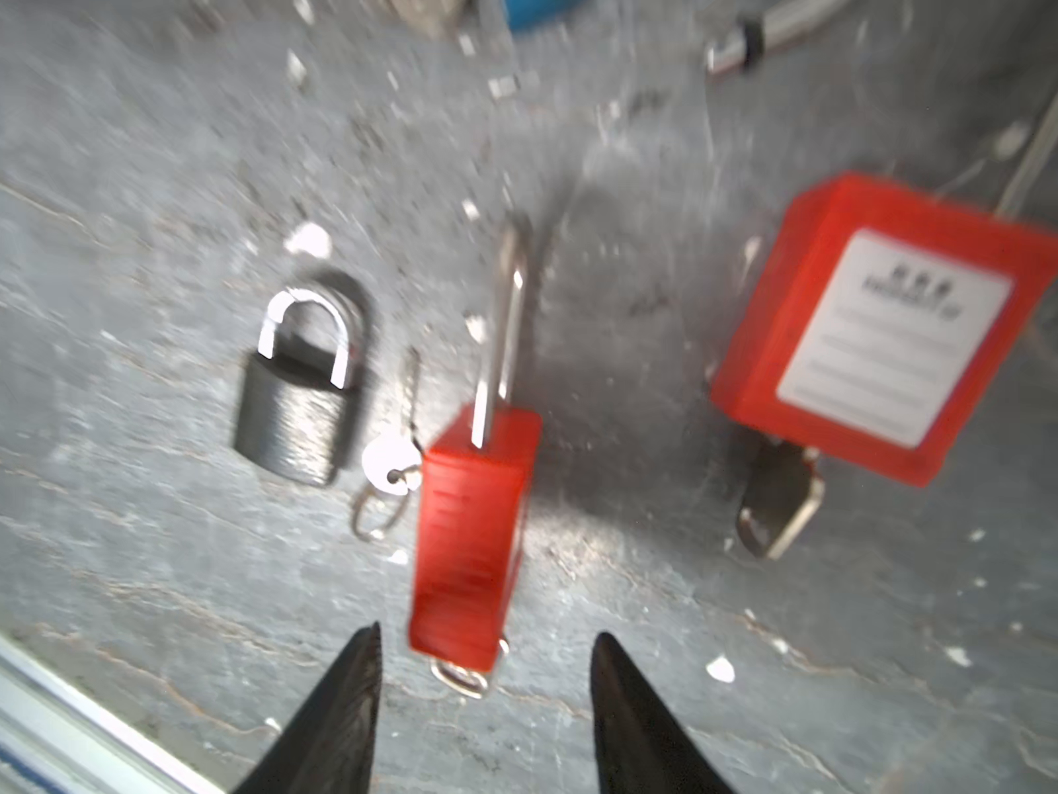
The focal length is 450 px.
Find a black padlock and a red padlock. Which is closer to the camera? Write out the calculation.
Black padlock: pixel (294, 401), depth ~ 11.9 cm
Red padlock: pixel (479, 464), depth ~ 8.6 cm
Depths: 8.6 < 11.9
Answer: red padlock
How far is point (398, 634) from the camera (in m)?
0.15
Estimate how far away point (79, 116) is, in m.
0.13
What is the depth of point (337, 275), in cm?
12.2
